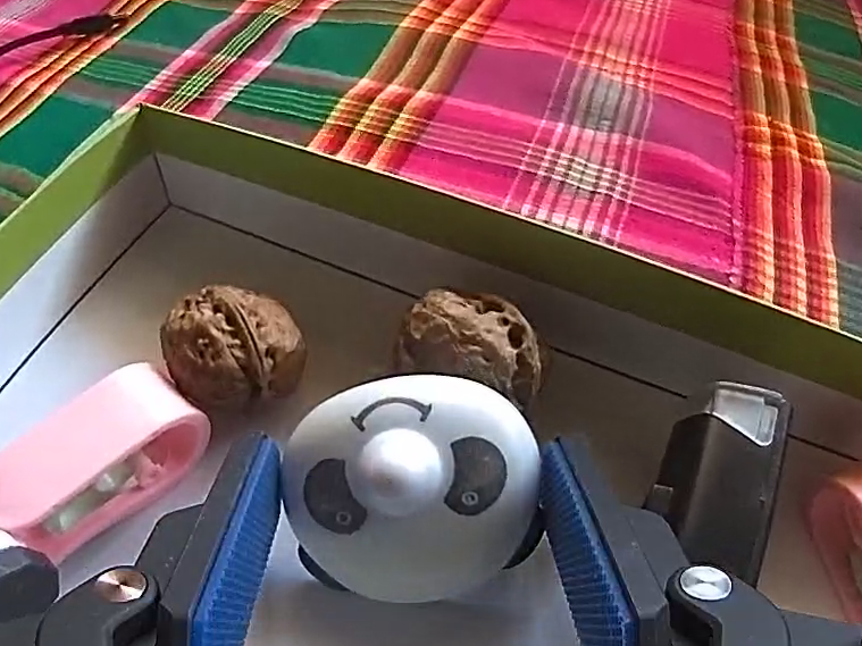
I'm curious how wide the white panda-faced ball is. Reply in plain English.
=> That'd be about 0.043 m.
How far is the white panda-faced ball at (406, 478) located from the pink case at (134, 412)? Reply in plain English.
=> They're about 0.052 m apart.
